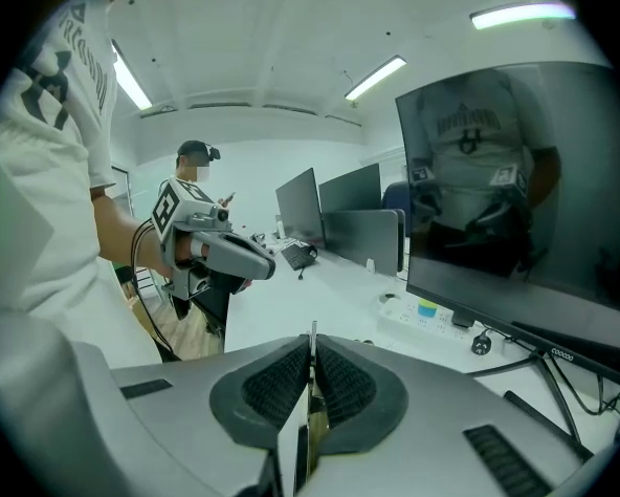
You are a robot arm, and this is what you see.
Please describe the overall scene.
The scene shows a bright office-like room with a long white desk holding several dark screens, a keyboard and some cables. A person in a white shirt stands close by on the left with a grey handheld device, while another person wearing a dark cap stands farther back. The dark jaws of a gripper are visible at the bottom centre.
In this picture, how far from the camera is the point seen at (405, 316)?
0.320 meters
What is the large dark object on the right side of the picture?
It is a computer monitor with a glossy screen.
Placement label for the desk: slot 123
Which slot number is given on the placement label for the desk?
The placement label gives slot number 123.
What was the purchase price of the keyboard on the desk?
The purchase price of the keyboard cannot be determined from the photo.
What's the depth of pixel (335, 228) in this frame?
0.841 meters
